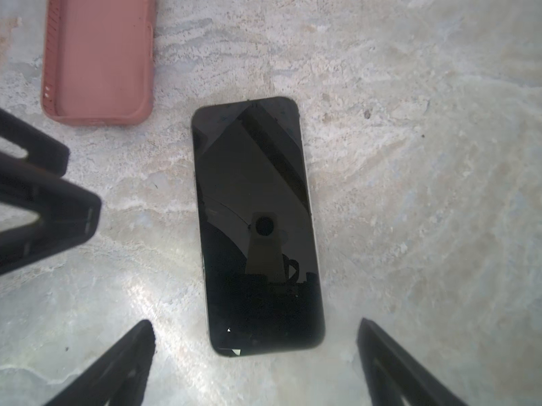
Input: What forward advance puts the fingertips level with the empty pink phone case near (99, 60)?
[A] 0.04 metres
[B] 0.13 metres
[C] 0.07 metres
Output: [B] 0.13 metres
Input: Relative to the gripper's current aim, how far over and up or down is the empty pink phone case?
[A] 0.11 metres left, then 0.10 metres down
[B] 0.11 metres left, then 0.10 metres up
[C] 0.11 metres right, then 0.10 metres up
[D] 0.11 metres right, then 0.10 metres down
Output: [B] 0.11 metres left, then 0.10 metres up
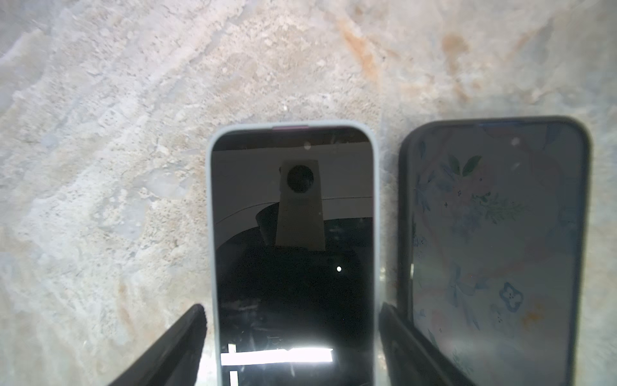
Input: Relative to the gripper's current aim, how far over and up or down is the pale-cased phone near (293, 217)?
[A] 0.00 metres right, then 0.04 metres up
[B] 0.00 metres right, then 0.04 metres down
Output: [A] 0.00 metres right, then 0.04 metres up
